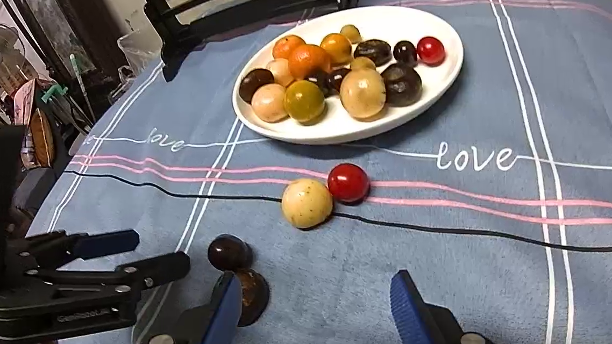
Q: If the photo is rotated 180 degrees, on which side of the dark cherry at pixel (x=228, y=252) does the red tomato at pixel (x=347, y=179) appear, left or right?
A: left
Q: If the red tomato at pixel (x=347, y=179) and the dark cherry at pixel (x=228, y=252) are sorted by x with reverse=True, which ends up last, the red tomato at pixel (x=347, y=179) or the dark cherry at pixel (x=228, y=252)?
A: the dark cherry
Q: If this image loads line by line from the bottom up, which of the dark cherry at pixel (x=228, y=252) or the red tomato at pixel (x=347, y=179) appears on screen first?
A: the dark cherry
